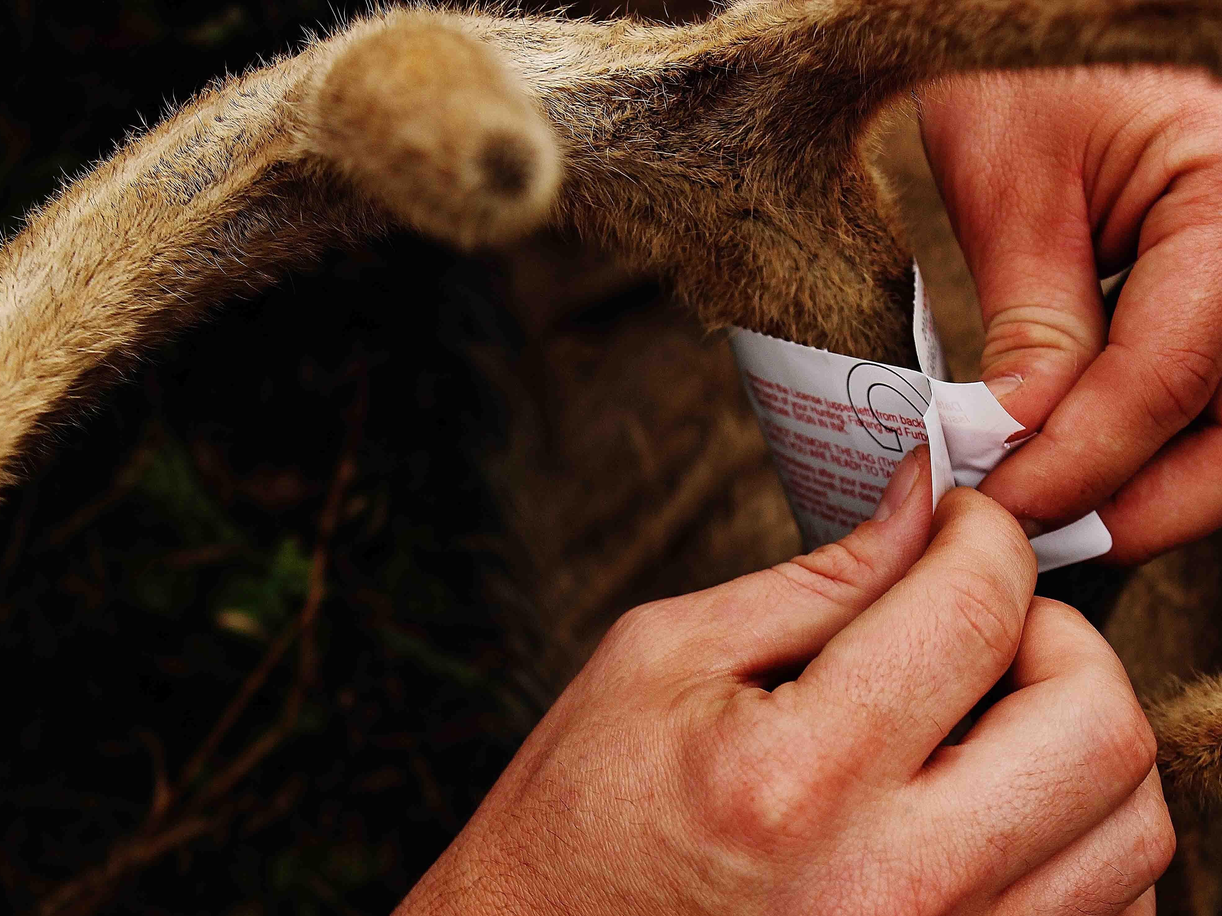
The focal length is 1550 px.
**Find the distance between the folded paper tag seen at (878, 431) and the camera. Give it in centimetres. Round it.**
27 centimetres

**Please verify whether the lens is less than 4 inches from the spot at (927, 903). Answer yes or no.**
No

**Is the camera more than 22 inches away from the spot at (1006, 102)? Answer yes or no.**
No

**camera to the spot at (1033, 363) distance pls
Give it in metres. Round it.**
0.28 metres

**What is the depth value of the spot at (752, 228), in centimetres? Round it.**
26 centimetres

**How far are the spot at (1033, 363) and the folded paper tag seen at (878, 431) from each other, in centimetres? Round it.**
3 centimetres

